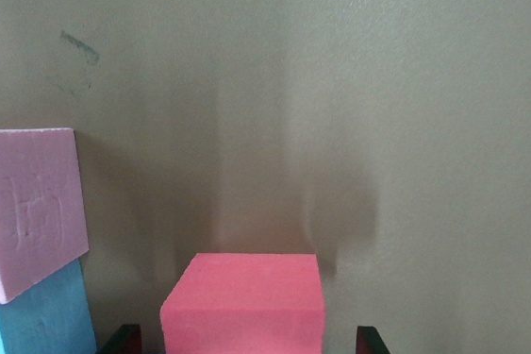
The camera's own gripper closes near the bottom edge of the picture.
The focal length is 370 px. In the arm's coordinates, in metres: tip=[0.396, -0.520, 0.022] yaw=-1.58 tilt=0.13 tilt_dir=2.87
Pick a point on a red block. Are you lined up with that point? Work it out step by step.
Red block: pixel (245, 341)
Going straight down, the gripper lands at: (248, 347)
Offset right in the picture ≈ 0.003 m
Offset up in the picture ≈ 0.022 m
Picture right, in the arm's axes = (cos(yaw), sin(yaw)) = (cos(-1.58), sin(-1.58)) = (-0.009, -1.000)
Picture up, in the arm's axes = (-sin(yaw), cos(yaw)) = (1.000, -0.009)
Move = offset right × picture right + offset up × picture up = 0.003 × (-0.009, -1.000) + 0.022 × (1.000, -0.009) = (0.022, -0.003) m
Goal = tip + move = (0.396, -0.520) + (0.022, -0.003) = (0.418, -0.523) m
Length of the move = √(0.022² + (-0.003)²) = 0.022 m
Lined up (within 0.02 m)? 0.022 ≥ 0.02, so no
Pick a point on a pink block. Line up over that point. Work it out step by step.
Pink block: pixel (19, 215)
Going straight down, the gripper lands at: (248, 347)
Offset right in the picture ≈ -0.087 m
Offset up in the picture ≈ 0.065 m
Picture right, in the arm's axes = (cos(yaw), sin(yaw)) = (cos(-1.58), sin(-1.58)) = (-0.009, -1.000)
Picture up, in the arm's axes = (-sin(yaw), cos(yaw)) = (1.000, -0.009)
Move = offset right × picture right + offset up × picture up = -0.087 × (-0.009, -1.000) + 0.065 × (1.000, -0.009) = (0.066, 0.086) m
Goal = tip + move = (0.396, -0.520) + (0.066, 0.086) = (0.462, -0.434) m
Length of the move = √(0.066² + 0.086²) = 0.108 m
Already lined up (within 0.02 m)? 0.108 ≥ 0.02, so no
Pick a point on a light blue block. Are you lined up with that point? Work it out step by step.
Light blue block: pixel (33, 337)
Going straight down, the gripper lands at: (248, 347)
Offset right in the picture ≈ -0.091 m
Offset up in the picture ≈ 0.011 m
Picture right, in the arm's axes = (cos(yaw), sin(yaw)) = (cos(-1.58), sin(-1.58)) = (-0.009, -1.000)
Picture up, in the arm's axes = (-sin(yaw), cos(yaw)) = (1.000, -0.009)
Move = offset right × picture right + offset up × picture up = -0.091 × (-0.009, -1.000) + 0.011 × (1.000, -0.009) = (0.012, 0.091) m
Goal = tip + move = (0.396, -0.520) + (0.012, 0.091) = (0.408, -0.429) m
Length of the move = √(0.012² + 0.091²) = 0.092 m
Lined up (within 0.02 m)? 0.092 ≥ 0.02, so no
